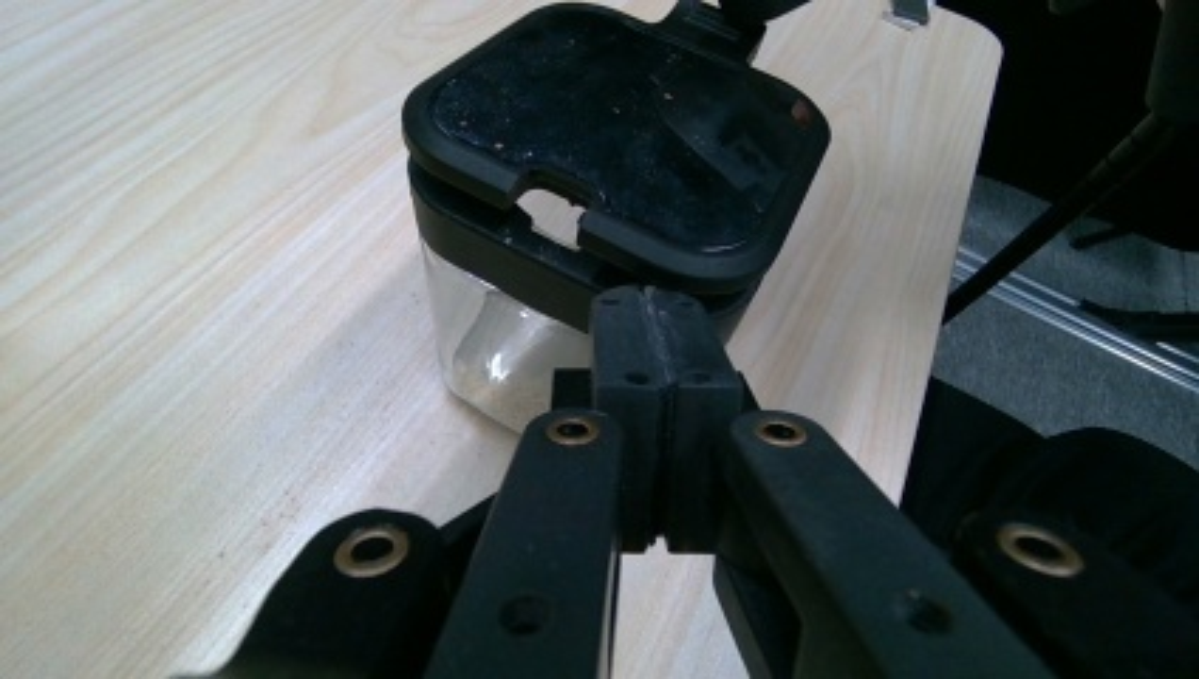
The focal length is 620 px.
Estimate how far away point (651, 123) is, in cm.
12.5
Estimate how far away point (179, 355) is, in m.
0.18
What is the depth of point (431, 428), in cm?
17.7
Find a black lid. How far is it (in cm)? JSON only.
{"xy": [609, 108], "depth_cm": 12.5}
